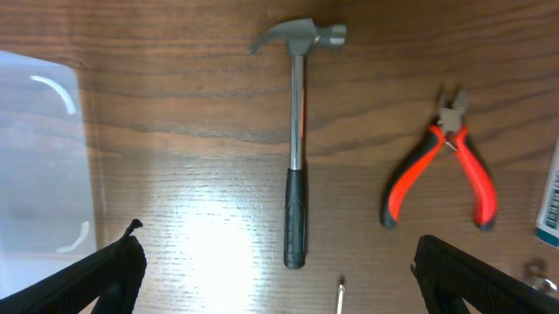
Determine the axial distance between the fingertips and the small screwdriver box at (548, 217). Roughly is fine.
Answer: 4 in.
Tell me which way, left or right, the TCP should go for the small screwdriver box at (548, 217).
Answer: Right.
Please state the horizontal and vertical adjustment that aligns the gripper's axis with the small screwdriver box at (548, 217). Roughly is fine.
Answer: Right 8 in, then down 2 in.
